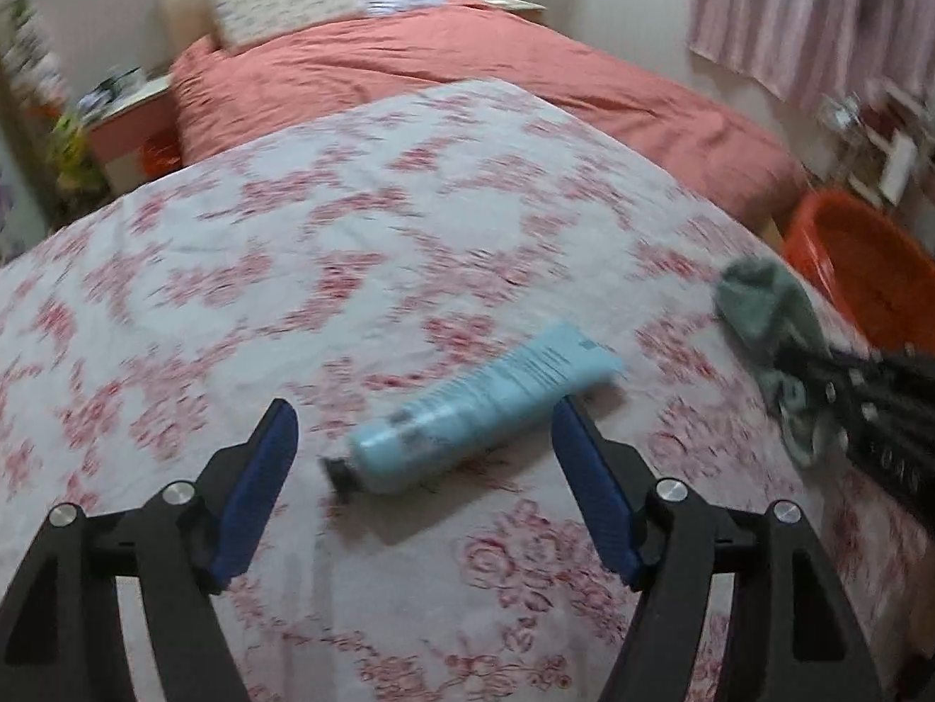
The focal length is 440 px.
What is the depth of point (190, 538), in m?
0.062
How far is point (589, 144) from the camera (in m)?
0.288
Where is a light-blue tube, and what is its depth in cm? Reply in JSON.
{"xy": [486, 395], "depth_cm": 14.2}
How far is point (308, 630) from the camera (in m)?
0.100
